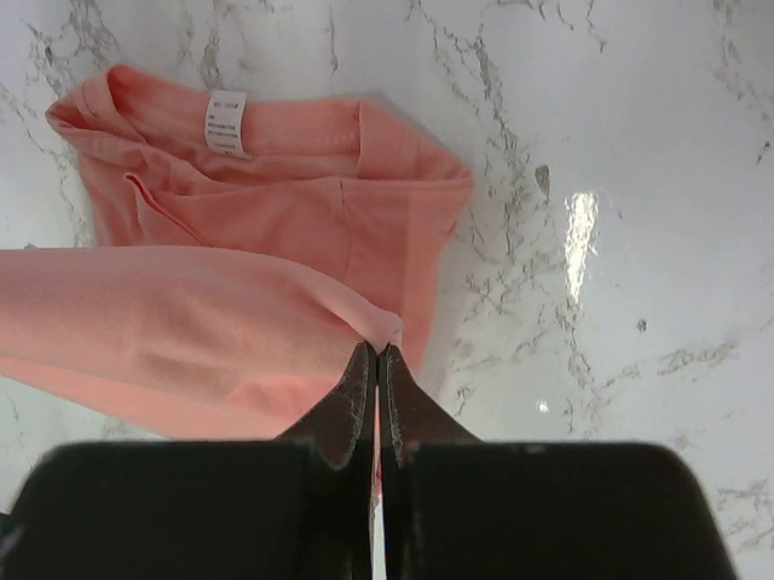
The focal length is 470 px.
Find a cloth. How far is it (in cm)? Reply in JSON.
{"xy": [250, 311], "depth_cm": 16.4}
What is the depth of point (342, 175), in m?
0.250
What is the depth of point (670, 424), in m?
0.265
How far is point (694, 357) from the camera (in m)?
0.248
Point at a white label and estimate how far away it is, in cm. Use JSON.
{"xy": [226, 103], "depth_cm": 25.4}
